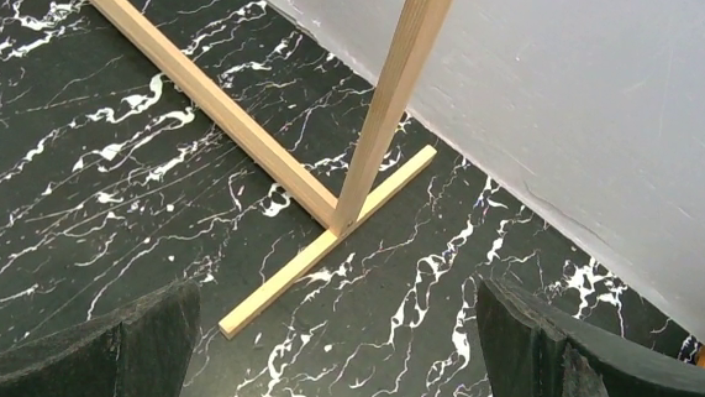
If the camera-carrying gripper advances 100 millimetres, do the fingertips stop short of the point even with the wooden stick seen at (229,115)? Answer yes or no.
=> yes
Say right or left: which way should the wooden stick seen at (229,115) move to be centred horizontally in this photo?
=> right
